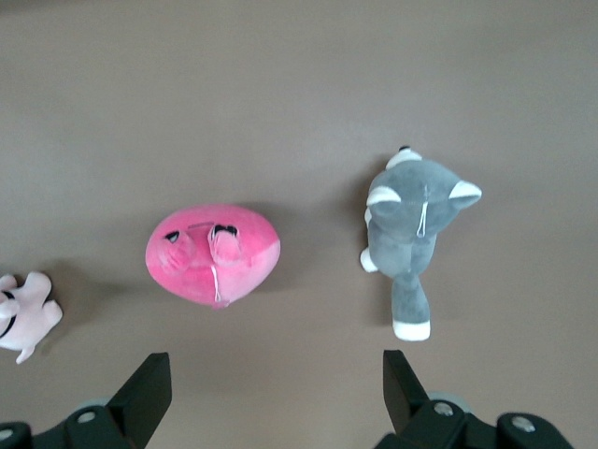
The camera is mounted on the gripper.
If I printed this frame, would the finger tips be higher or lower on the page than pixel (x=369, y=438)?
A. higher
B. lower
A
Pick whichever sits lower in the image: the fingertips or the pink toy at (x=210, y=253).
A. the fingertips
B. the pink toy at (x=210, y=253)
A
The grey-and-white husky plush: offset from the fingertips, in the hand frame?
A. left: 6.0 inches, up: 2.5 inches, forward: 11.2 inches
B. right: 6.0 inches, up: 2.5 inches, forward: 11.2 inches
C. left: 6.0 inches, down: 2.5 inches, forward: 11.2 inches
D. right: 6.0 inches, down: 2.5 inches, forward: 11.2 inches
B
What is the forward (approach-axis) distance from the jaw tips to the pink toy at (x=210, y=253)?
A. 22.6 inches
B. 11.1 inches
B
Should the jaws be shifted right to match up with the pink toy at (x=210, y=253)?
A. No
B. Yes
A
